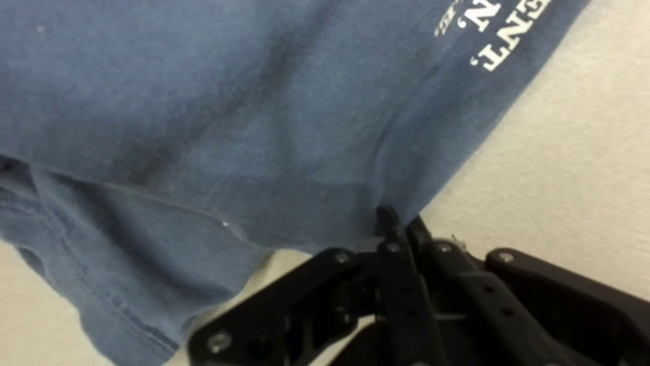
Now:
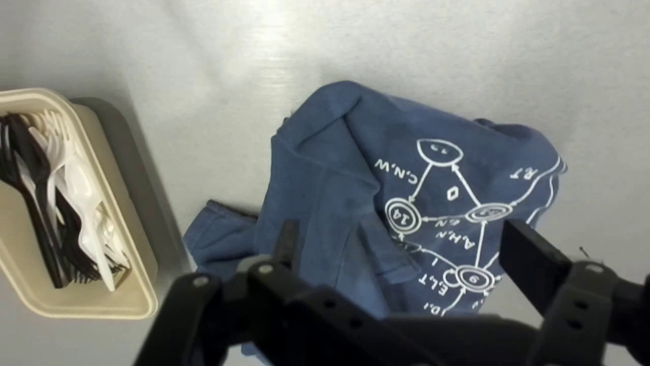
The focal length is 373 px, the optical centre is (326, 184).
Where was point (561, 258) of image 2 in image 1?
on the gripper
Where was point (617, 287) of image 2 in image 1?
on the gripper
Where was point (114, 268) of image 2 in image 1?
out of view
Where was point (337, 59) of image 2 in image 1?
out of view
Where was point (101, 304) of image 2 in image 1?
out of view
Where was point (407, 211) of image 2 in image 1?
out of view
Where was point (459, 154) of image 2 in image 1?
out of view
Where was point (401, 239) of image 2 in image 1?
out of view
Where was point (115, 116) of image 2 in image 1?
out of view
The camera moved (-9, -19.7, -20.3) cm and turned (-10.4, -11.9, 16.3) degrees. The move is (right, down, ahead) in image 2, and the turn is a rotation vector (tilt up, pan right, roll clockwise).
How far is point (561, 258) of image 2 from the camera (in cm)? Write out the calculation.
In image 1: it moves with the camera, so can't triangulate
Depth by eye ≈ 12.6 cm
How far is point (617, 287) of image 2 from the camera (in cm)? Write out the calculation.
In image 1: it moves with the camera, so can't triangulate
Depth by eye ≈ 11.1 cm
